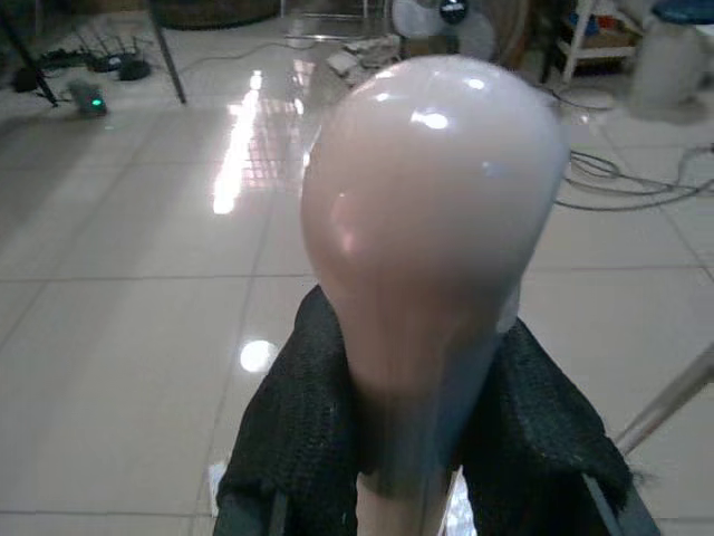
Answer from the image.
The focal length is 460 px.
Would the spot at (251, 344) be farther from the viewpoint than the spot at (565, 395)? yes
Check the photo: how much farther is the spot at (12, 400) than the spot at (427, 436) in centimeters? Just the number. 77.8
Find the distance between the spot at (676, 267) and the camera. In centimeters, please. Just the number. 100.3
